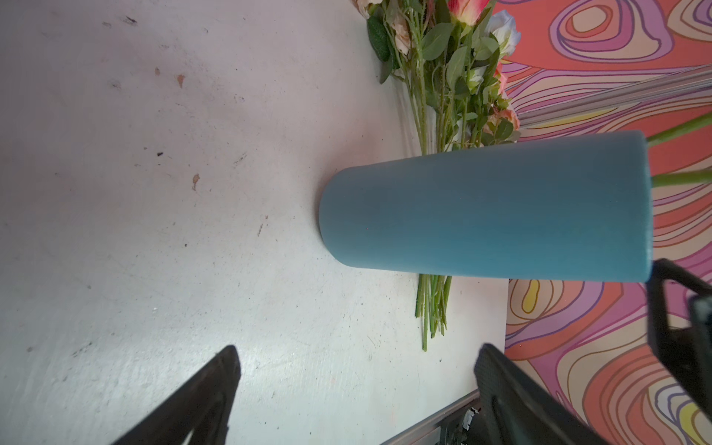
Operator: Distance between end-effector fingertips and the blue vase at pixel <485, 208>, in centimetres? Digits only.
Robot: 10.1
